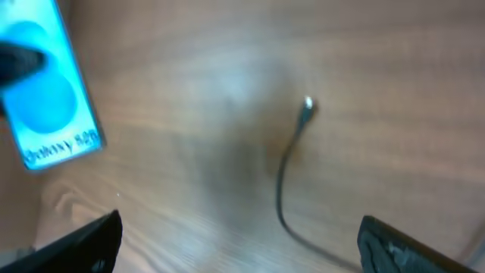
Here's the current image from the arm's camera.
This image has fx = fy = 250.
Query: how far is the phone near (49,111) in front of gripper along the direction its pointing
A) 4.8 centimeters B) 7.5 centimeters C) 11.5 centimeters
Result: C
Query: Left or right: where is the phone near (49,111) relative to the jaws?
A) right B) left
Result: B
